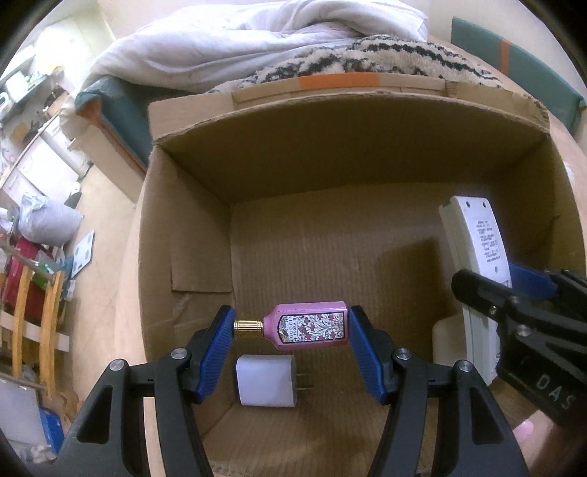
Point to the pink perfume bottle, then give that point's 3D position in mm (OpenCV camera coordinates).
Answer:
(312, 328), at (11, 40, 110)

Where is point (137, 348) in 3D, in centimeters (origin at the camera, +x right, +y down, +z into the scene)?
(-17.2, 11.1, 19.3)

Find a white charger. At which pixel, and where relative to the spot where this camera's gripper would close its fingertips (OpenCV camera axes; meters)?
[266, 385], offset (-0.017, 0.063, 0.011)

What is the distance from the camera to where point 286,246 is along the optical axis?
185 millimetres

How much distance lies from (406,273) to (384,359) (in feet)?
0.370

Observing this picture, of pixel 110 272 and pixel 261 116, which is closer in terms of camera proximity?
pixel 261 116

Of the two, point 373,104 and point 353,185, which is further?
point 353,185

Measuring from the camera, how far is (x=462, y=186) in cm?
16.6

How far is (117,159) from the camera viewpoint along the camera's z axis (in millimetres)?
563

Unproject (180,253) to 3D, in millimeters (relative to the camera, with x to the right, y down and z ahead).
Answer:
(-65, 2, 121)

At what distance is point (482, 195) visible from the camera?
0.528ft

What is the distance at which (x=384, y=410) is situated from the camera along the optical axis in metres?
0.119

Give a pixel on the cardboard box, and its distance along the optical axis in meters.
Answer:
(330, 154), 0.135 meters

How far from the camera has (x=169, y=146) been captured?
0.343ft

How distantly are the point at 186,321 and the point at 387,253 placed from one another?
0.501 feet

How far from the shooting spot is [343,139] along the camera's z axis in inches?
4.70

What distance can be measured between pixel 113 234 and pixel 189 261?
1.273m

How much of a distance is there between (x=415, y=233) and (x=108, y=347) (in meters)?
1.155

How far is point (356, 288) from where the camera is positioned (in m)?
0.169

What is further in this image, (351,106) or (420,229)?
(420,229)
